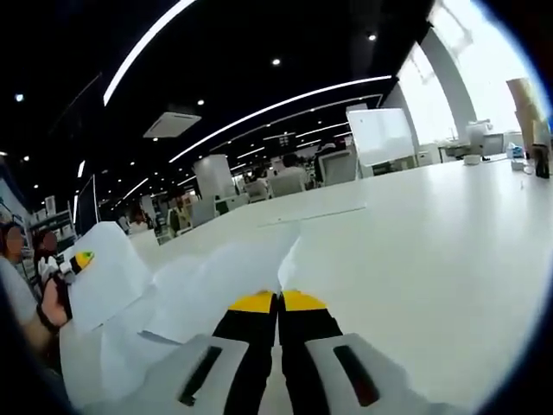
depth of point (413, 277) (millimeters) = 128
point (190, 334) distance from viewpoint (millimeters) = 134
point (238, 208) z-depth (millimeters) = 1084
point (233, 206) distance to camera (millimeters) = 3776
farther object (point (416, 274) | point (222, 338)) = point (416, 274)
